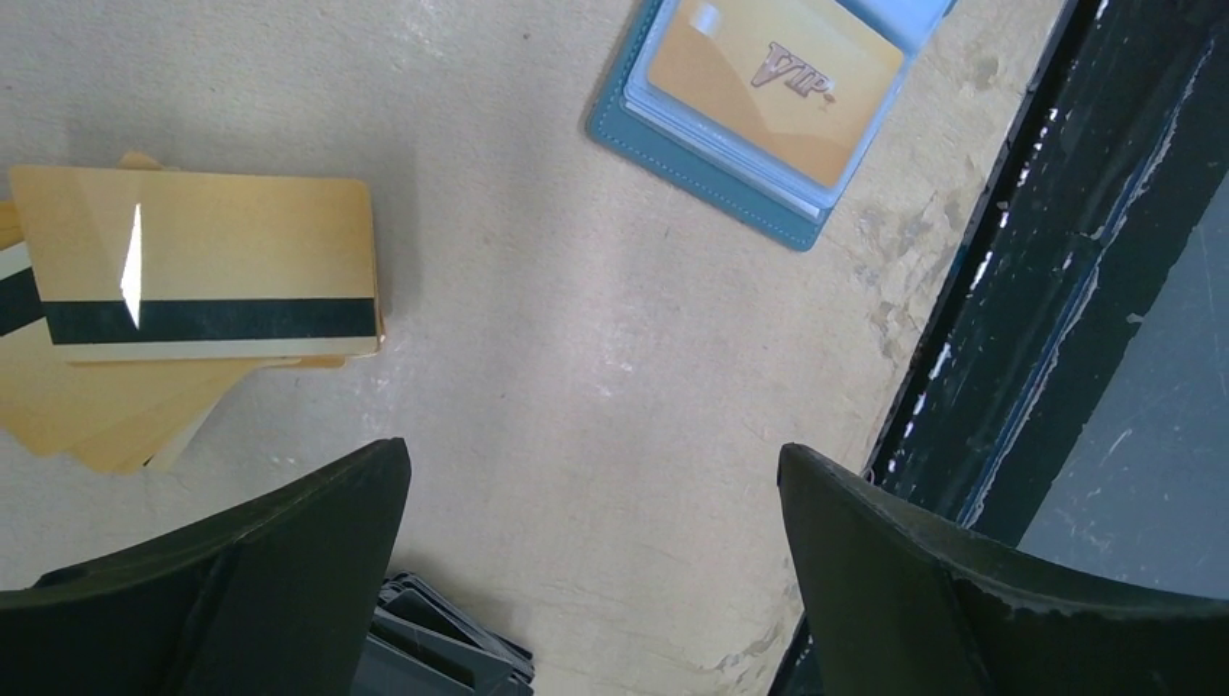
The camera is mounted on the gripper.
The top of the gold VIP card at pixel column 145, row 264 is 1.2 inches above the work surface.
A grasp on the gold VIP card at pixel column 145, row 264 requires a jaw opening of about 2.1 inches.
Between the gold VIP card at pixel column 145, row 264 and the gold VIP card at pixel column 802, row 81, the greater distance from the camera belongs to the gold VIP card at pixel column 802, row 81.
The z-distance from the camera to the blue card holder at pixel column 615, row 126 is 8.4 inches.
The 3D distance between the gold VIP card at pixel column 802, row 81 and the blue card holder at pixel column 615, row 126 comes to 2.7 inches.
